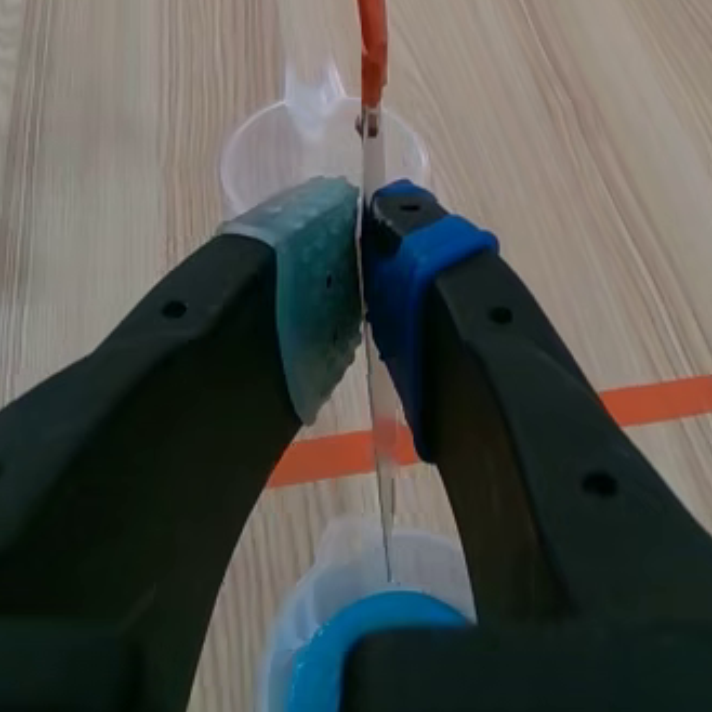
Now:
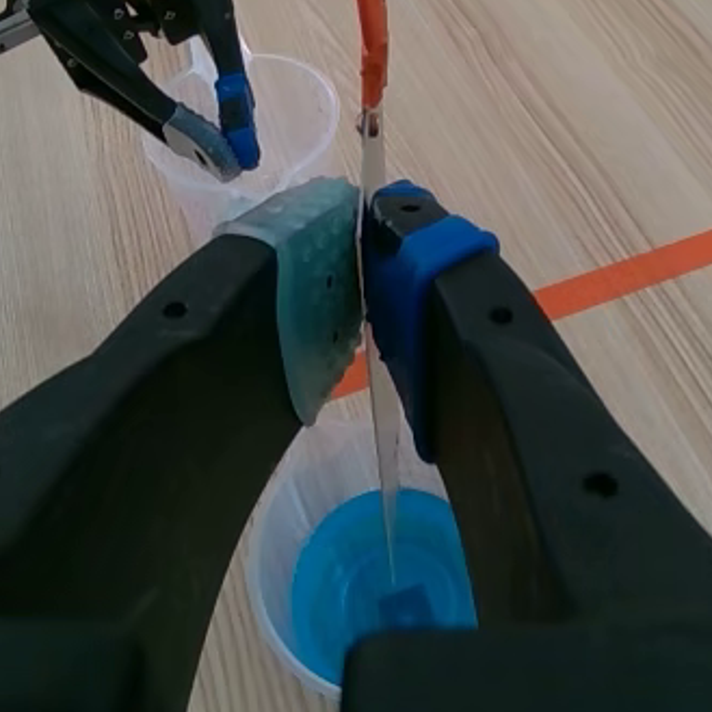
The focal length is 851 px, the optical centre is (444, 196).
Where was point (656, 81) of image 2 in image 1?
out of view
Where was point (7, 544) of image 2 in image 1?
on the gripper
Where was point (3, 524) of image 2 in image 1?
on the gripper
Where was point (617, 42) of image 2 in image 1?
out of view
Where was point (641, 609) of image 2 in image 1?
on the gripper
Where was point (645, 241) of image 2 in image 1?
out of view
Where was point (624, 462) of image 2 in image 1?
on the gripper
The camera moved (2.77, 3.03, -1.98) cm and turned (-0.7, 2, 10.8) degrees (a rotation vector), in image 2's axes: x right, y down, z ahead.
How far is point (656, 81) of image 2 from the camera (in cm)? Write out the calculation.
In image 1: out of view, so can't triangulate
Estimated depth ≈ 55.3 cm
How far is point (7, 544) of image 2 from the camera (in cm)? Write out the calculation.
In image 1: it moves with the camera, so can't triangulate
Estimated depth ≈ 5.9 cm
